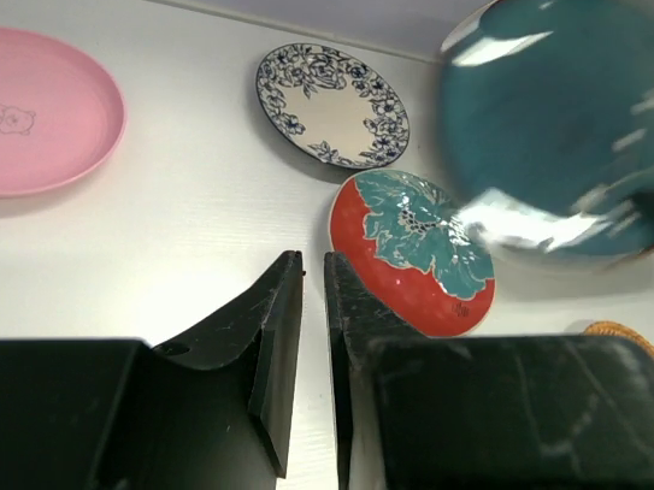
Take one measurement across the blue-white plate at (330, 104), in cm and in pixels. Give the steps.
Real size: about 21.6 cm
Edges: (263, 60), (402, 153)
Size in pixels = sqrt((402 - 263)^2 + (153 - 60)^2) = 167 px
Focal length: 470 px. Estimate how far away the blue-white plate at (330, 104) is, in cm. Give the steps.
Depth = focal length * real size / size in pixels = 470 * 21.6 / 167 = 60.8 cm
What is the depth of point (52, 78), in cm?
47.7
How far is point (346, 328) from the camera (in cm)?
8.4
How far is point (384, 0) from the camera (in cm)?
71.7
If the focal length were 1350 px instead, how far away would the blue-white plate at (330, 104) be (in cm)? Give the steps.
Depth = focal length * real size / size in pixels = 1350 * 21.6 / 167 = 174.6 cm
